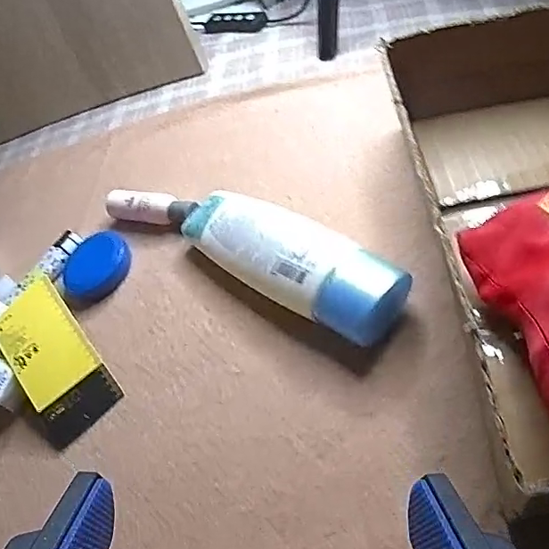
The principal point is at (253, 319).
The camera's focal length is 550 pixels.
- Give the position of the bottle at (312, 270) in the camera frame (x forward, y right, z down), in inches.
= (10.1, 1.0, -1.3)
